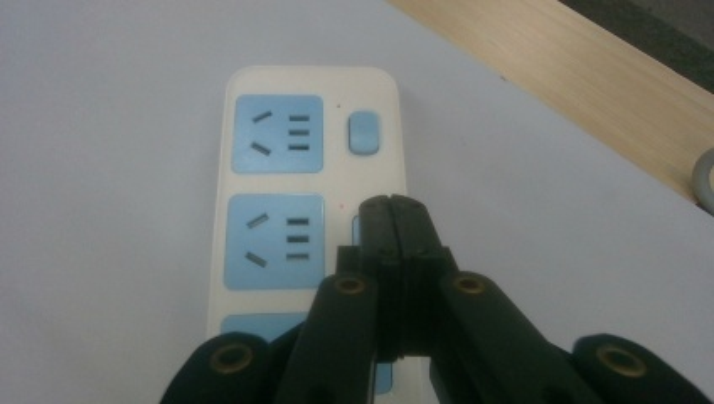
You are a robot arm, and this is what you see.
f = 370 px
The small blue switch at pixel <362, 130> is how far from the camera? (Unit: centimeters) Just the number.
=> 14.6
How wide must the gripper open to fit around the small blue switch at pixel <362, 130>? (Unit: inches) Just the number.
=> 0.5
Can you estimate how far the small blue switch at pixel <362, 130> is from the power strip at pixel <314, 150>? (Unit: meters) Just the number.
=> 0.021
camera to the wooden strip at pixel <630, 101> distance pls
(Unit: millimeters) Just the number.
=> 228
